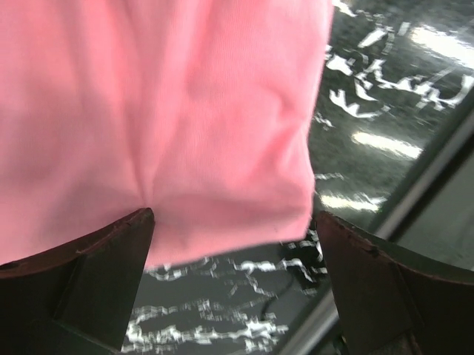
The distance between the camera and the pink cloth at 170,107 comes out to 0.119 metres.
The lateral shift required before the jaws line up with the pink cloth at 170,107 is 0.026 metres to the left.
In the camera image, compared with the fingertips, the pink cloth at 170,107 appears higher.
